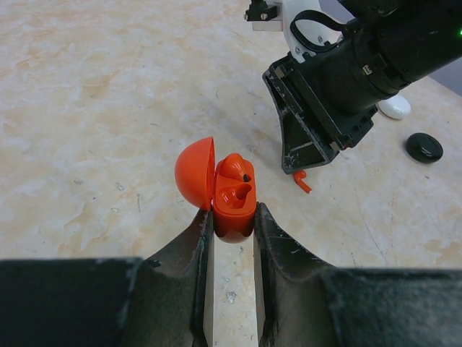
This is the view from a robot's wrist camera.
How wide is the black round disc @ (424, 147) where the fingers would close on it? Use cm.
4.8 cm, roughly.

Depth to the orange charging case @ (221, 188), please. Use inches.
Looks like 5.3 in.

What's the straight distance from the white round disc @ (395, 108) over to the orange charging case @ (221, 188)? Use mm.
Estimated: 404 mm.

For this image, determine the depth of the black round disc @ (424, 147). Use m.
That's 0.386 m.

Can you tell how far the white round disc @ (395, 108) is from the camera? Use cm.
Maybe 43.1 cm.

